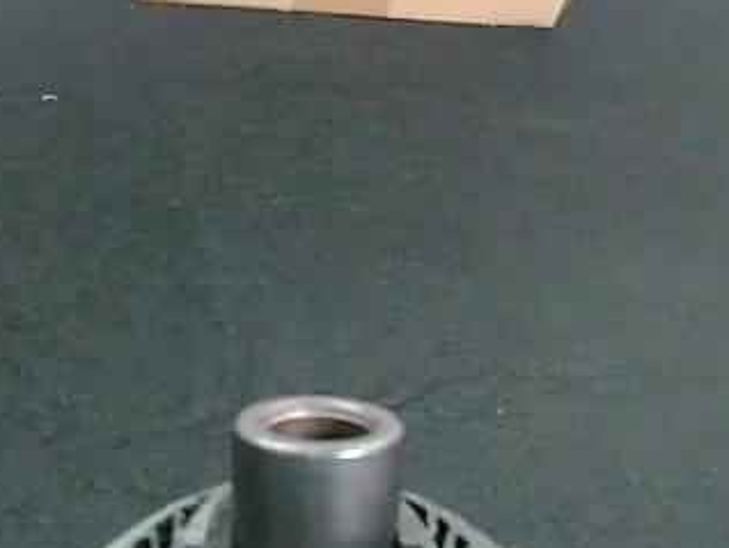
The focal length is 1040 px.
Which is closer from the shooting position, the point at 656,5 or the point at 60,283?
the point at 60,283

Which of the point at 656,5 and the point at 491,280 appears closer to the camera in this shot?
the point at 491,280

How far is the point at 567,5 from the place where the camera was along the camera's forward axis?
0.500m

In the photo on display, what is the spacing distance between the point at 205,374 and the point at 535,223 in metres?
0.149

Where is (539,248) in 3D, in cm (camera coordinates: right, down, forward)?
(6.5, -0.9, 38.7)

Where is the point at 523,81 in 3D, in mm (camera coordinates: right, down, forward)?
(68, -82, 452)

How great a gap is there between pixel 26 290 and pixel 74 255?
20mm

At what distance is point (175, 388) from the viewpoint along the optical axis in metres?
0.304

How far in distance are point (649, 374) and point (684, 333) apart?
0.090 feet

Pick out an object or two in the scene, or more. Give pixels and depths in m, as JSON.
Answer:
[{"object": "upright sleeve", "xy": [317, 496], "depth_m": 0.114}]

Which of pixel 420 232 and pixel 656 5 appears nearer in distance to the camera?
pixel 420 232

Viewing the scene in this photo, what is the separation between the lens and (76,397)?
0.961ft

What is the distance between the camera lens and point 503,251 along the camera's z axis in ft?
1.248

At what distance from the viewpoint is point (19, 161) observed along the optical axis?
0.345 metres

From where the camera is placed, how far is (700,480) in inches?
13.22

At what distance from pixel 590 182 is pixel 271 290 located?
0.151m

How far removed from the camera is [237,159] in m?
0.373

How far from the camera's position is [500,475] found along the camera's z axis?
1.037ft
